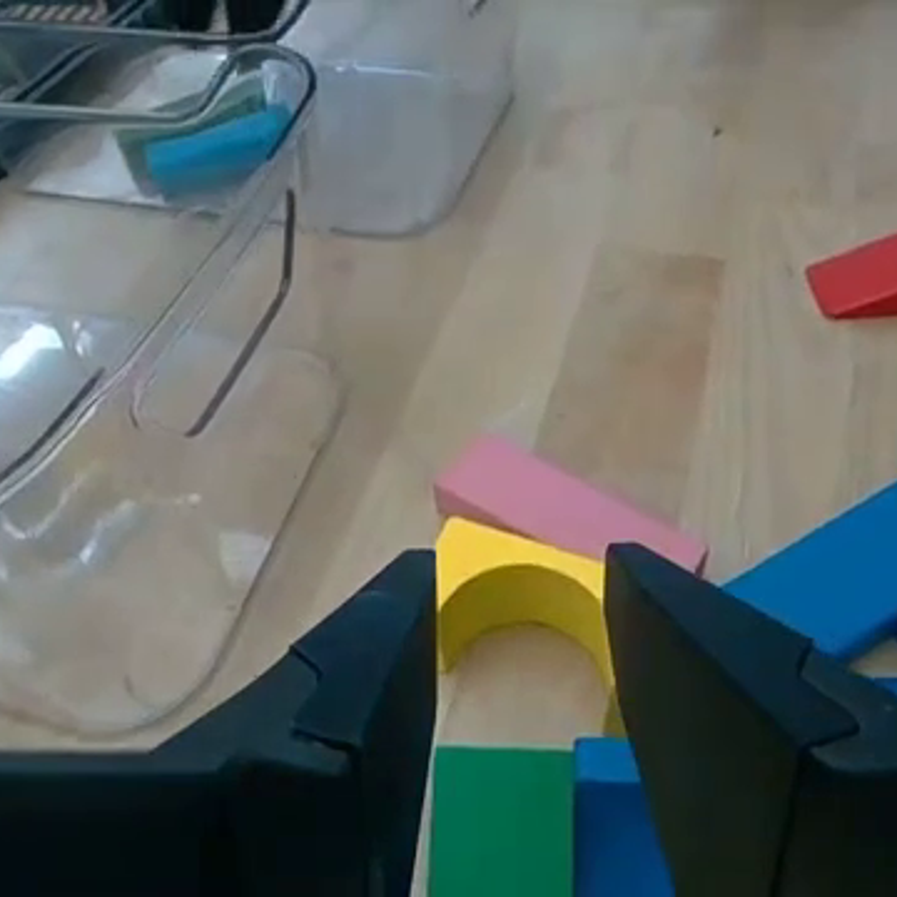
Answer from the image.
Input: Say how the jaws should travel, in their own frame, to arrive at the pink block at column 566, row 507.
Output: right: 2.3 cm, down: 3.2 cm, forward: 10.5 cm
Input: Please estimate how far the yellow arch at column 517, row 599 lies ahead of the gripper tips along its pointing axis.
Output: about 8.3 cm
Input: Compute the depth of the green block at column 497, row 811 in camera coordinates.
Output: about 16.3 cm
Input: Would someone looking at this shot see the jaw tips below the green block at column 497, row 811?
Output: no
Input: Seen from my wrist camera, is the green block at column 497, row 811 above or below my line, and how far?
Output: down: 6.8 cm
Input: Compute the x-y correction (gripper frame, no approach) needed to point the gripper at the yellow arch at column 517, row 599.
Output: right: 0.8 cm, down: 4.8 cm
